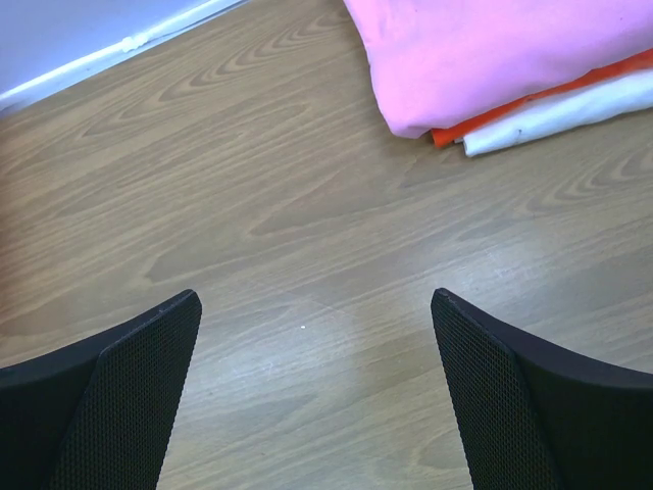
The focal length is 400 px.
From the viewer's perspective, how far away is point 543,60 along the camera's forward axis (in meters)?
0.251

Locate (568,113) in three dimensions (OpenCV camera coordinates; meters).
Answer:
(0.175, -0.097, 0.290)

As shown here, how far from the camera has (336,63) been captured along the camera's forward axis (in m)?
0.367

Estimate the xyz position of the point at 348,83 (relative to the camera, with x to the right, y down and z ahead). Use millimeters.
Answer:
(17, -148, 360)

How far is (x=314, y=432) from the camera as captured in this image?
12.08 inches

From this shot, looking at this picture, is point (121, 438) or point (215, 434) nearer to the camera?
point (121, 438)

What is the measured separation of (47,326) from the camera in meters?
0.374

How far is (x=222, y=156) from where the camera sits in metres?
0.372

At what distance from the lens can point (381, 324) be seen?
12.32 inches

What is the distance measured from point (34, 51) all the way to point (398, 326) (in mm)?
461

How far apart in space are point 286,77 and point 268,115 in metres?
0.041

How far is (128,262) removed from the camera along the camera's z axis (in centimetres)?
37.0

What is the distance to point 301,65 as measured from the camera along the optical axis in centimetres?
37.4

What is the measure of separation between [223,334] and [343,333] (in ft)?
0.334

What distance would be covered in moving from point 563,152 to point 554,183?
0.026 m

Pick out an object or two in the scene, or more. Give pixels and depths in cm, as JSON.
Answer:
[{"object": "bare table", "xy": [286, 203], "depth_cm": 34.9}, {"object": "pink t-shirt", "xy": [490, 51], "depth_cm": 25.9}, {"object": "orange t-shirt", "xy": [595, 77], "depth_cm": 27.4}, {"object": "cream t-shirt", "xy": [583, 114], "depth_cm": 29.0}]

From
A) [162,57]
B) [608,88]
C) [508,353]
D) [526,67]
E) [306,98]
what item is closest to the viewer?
[508,353]

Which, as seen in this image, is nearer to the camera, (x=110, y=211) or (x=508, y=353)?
(x=508, y=353)
